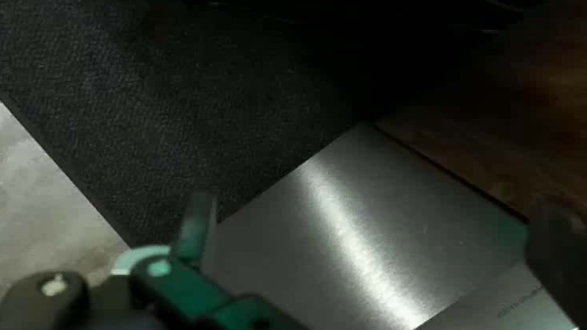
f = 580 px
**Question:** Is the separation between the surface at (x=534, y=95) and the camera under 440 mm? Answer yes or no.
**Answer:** no

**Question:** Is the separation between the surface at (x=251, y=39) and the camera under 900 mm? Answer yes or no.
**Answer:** no

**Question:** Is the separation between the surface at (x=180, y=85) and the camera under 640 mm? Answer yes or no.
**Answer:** no

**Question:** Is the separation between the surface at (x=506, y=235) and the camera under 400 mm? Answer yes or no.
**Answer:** no

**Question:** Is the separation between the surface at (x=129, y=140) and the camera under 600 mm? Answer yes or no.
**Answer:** no

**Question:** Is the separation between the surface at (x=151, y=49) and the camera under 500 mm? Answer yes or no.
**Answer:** no

